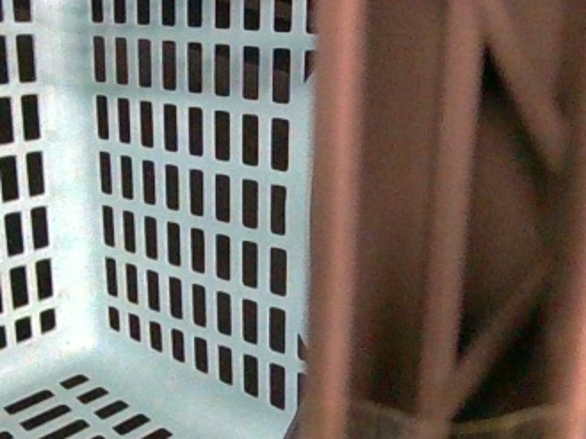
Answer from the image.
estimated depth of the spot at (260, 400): 0.307 m.
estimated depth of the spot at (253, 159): 0.282 m.
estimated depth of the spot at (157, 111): 0.309 m.
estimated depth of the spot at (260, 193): 0.284 m.
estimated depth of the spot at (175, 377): 0.339 m.
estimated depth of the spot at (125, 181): 0.333 m.
